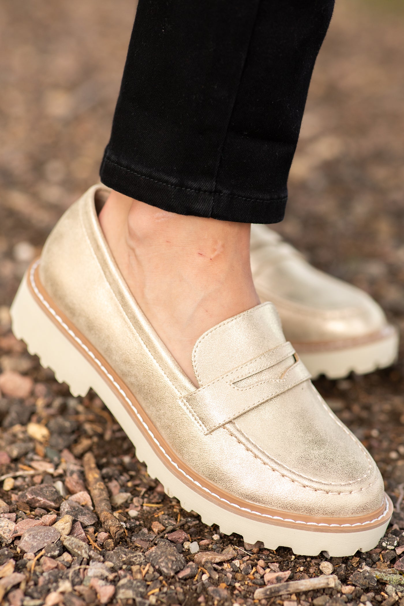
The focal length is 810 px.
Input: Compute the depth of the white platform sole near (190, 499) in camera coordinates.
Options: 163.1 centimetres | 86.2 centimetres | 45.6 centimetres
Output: 45.6 centimetres
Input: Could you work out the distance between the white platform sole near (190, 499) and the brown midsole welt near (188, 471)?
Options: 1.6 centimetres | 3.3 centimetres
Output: 1.6 centimetres
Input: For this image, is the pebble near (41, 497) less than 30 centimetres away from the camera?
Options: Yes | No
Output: No
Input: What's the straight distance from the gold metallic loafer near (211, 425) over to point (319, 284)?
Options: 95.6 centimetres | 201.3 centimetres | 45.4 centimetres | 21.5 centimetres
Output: 21.5 centimetres
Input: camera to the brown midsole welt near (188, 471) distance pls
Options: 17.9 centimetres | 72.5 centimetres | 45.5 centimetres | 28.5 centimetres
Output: 45.5 centimetres
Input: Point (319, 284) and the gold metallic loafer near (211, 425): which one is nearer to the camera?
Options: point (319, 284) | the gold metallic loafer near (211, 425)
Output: the gold metallic loafer near (211, 425)
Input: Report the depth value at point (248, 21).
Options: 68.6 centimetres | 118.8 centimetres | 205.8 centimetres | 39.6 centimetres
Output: 39.6 centimetres
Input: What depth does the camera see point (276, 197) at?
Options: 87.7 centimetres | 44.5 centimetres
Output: 44.5 centimetres
